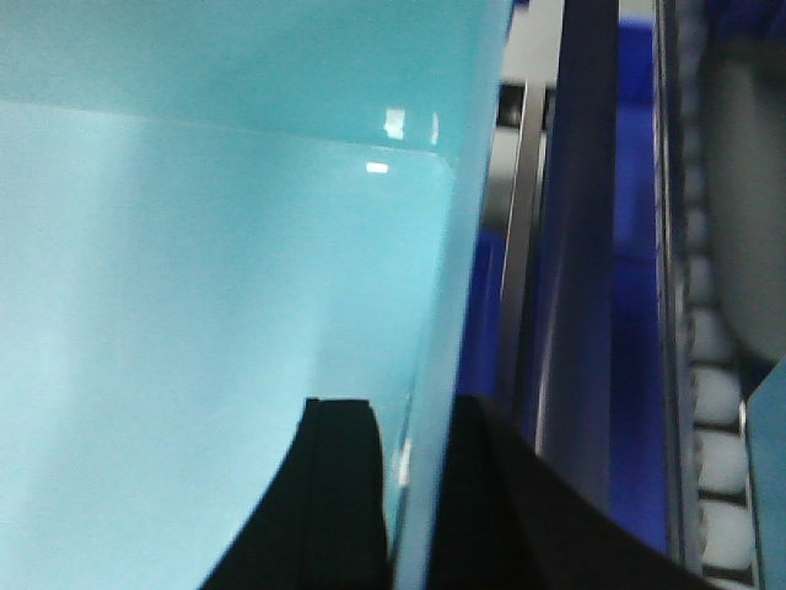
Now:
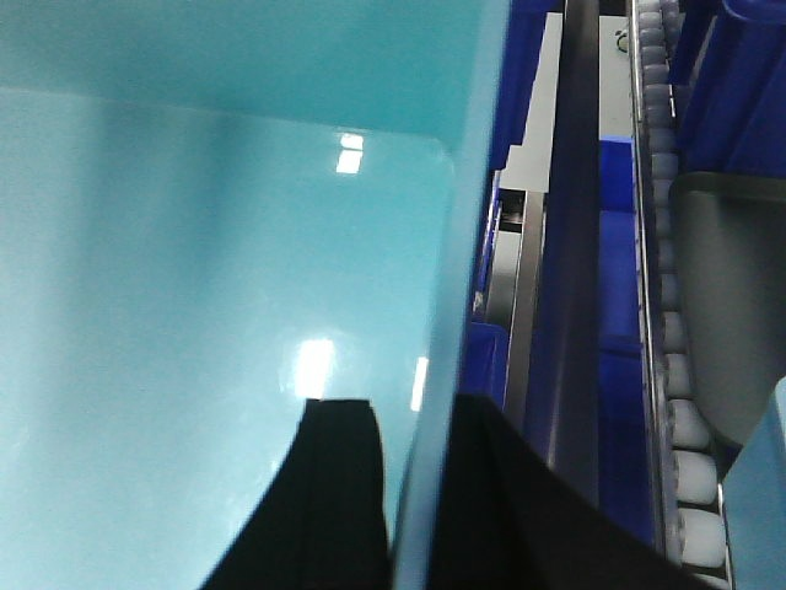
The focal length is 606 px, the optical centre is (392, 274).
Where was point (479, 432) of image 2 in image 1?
on the gripper
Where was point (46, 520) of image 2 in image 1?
out of view
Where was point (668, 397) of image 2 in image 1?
[688, 307]
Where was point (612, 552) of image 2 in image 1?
on the gripper
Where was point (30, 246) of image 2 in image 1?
out of view
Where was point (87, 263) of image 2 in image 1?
out of view
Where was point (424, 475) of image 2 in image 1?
on the gripper
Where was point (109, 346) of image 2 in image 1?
out of view
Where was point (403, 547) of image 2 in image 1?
on the gripper
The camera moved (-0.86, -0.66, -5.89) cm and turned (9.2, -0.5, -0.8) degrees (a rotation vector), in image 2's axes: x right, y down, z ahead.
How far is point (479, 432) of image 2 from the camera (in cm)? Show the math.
Match in image 1: it moves with the camera, so can't triangulate
Estimated depth ≈ 9.8 cm
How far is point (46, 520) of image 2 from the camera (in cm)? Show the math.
Match in image 1: out of view, so can't triangulate
Estimated depth ≈ 19.8 cm
